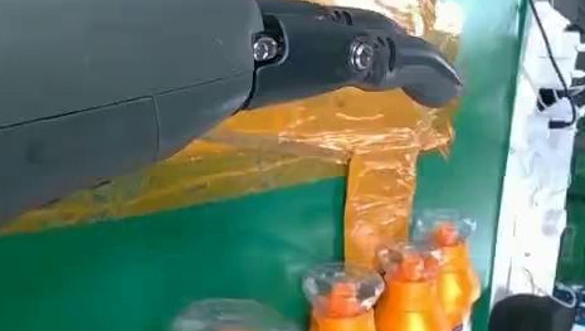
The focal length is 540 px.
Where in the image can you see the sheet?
(334, 130)

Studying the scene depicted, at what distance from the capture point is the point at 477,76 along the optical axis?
2.365 feet

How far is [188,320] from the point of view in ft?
1.10

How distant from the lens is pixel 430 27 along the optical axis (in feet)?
1.91

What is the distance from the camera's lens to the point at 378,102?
1.665 feet

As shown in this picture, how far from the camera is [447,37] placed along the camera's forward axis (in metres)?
0.62
